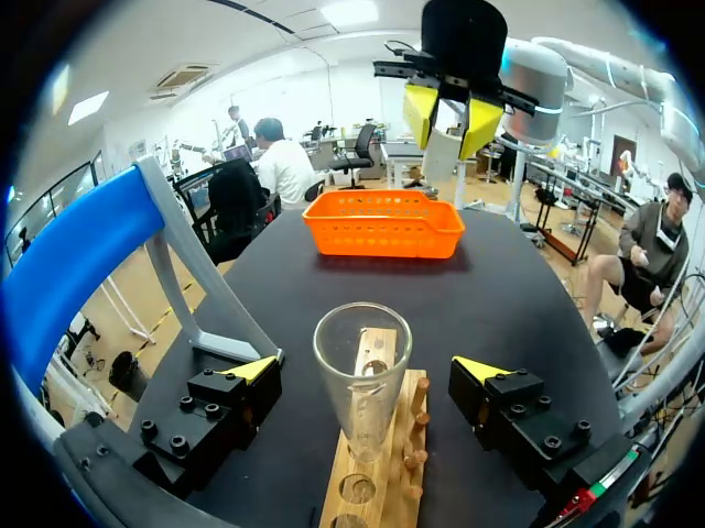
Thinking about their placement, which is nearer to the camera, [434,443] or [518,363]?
[434,443]

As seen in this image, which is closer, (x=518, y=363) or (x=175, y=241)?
(x=175, y=241)

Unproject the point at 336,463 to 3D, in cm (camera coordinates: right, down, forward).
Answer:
(-2.5, 17.5, 16.4)

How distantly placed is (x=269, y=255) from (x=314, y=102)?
5.15 metres

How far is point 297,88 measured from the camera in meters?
3.77

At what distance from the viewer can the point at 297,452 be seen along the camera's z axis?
0.594 ft

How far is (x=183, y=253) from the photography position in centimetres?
16.4

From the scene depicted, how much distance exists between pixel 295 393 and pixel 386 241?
0.29m

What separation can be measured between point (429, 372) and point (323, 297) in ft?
0.65

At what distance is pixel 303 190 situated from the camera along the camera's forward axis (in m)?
1.47

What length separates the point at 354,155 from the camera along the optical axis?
10.121ft

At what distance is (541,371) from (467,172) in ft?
15.52

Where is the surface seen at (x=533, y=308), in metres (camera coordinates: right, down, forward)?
(0.280, 0.055, 0.308)

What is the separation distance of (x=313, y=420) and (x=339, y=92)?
5358 mm

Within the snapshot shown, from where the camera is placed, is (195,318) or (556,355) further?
(195,318)

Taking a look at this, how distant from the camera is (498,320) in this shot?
0.985 feet

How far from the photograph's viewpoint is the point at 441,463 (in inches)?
6.41

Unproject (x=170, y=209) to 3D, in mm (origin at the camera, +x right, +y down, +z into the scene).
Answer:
(-167, -57, 145)

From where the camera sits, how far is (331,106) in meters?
3.99

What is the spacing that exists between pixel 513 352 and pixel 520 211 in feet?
8.22

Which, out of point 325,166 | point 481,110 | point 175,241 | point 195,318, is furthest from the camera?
point 325,166

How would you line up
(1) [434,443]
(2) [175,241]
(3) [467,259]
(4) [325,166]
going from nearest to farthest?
(2) [175,241], (1) [434,443], (3) [467,259], (4) [325,166]

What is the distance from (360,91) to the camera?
3727mm
